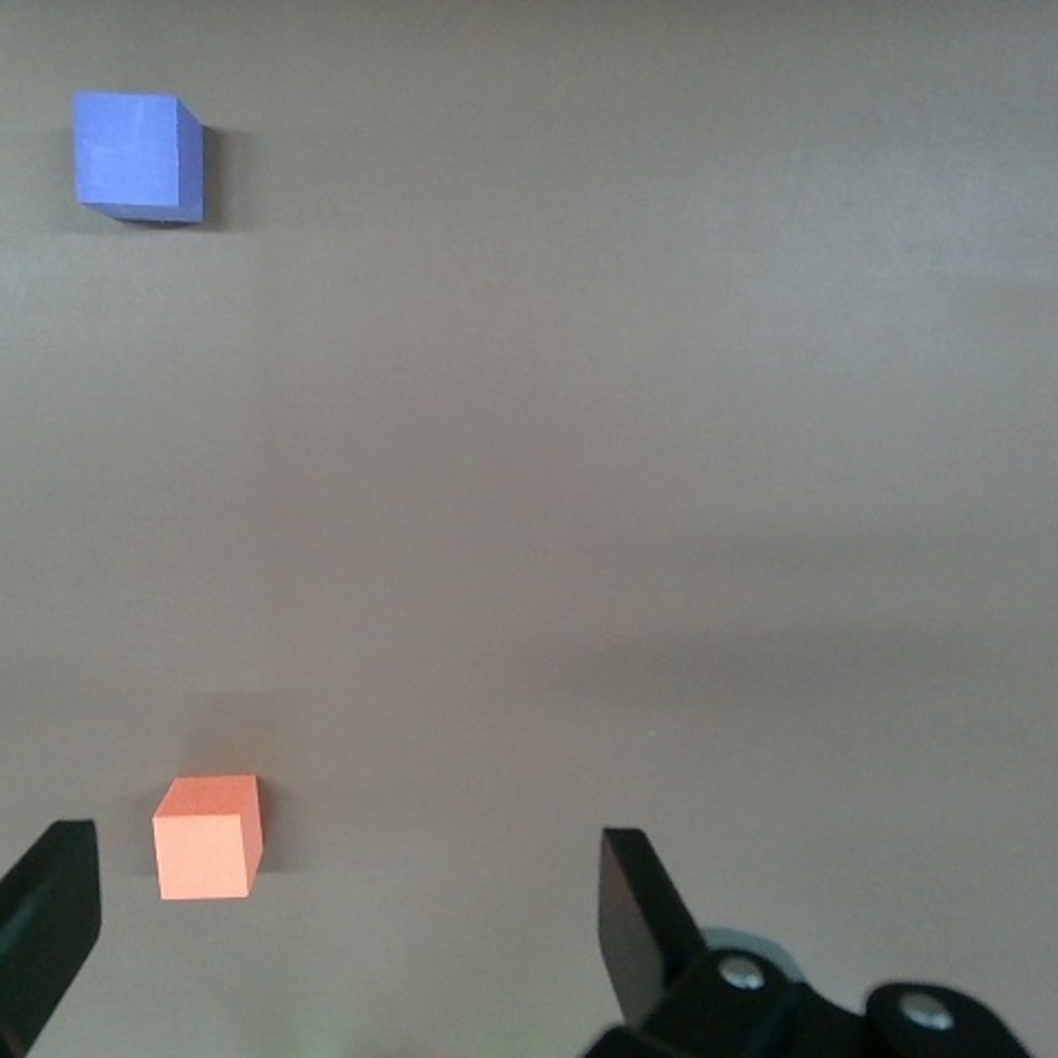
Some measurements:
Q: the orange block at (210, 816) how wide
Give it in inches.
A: 2.9
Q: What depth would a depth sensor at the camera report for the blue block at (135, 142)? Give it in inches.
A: 19.2
